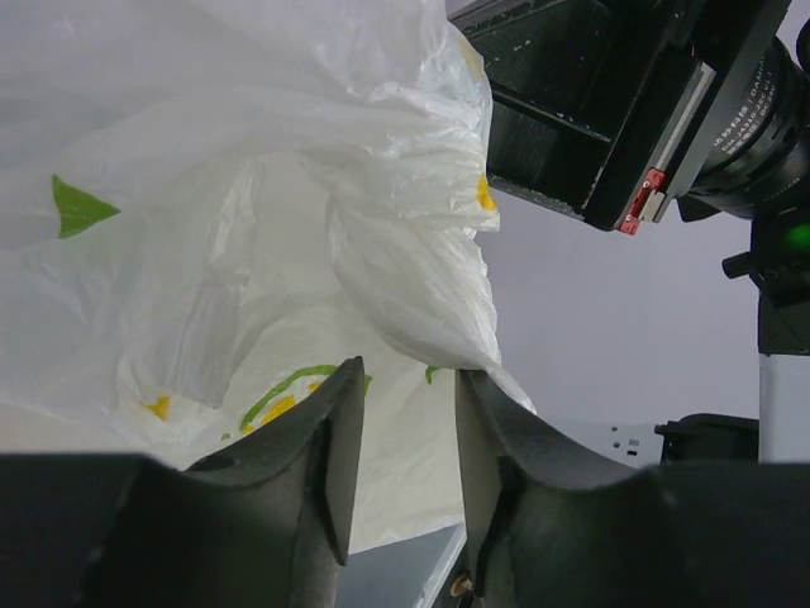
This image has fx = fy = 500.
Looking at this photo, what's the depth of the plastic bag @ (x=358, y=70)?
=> 4.3 in
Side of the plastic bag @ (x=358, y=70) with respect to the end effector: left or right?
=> Left
